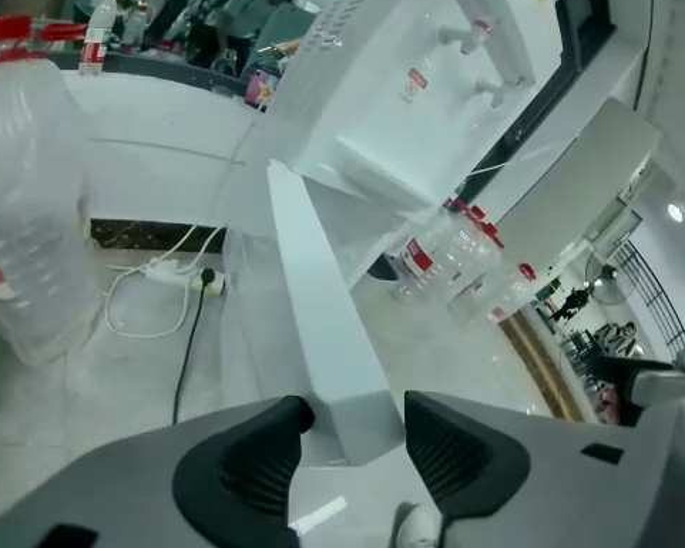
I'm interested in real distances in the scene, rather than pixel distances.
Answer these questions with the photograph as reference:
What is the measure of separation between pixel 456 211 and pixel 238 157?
2.702 ft

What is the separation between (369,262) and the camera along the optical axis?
0.531 meters

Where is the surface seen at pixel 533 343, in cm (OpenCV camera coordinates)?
(186.0, 64.3, 160.1)

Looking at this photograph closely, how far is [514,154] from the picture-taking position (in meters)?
1.132

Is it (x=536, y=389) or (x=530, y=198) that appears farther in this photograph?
(x=536, y=389)

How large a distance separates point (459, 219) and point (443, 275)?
24.3 centimetres

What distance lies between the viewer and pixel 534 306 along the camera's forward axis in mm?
2078

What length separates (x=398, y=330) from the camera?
31.85 inches

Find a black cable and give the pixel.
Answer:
(187, 346)

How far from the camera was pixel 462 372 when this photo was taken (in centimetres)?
84.8

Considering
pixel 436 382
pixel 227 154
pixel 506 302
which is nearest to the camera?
pixel 227 154

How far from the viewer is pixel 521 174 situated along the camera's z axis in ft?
3.628

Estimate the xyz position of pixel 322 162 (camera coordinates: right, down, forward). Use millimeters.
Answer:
(-25, -138, 254)

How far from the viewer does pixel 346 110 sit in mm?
214

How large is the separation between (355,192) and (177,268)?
50.2cm

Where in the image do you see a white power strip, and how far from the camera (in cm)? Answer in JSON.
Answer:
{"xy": [167, 271], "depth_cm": 47.1}

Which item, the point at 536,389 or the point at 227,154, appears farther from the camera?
the point at 536,389

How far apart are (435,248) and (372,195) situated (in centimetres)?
59.5

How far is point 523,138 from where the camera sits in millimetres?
1068
